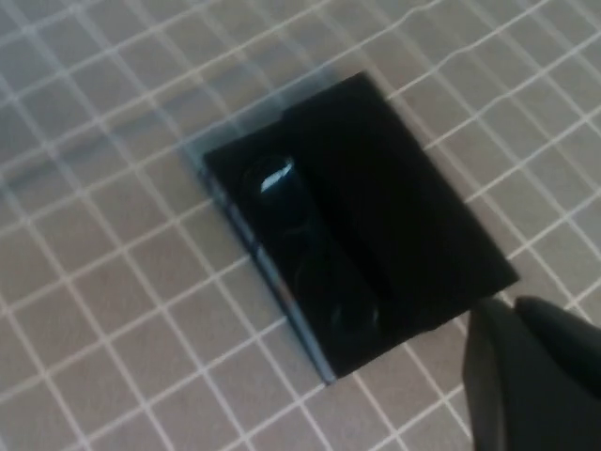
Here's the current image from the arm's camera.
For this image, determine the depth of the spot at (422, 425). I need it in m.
It's about 0.350 m away.
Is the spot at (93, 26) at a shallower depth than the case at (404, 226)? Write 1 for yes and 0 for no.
0
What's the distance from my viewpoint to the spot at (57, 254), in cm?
That's 35.7 cm.
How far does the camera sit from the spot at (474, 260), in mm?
The camera is 343 mm from the spot at (474, 260).
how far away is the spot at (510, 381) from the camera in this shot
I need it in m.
0.081 m.
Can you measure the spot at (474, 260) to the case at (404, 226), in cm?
About 4.7 cm, straight-line.
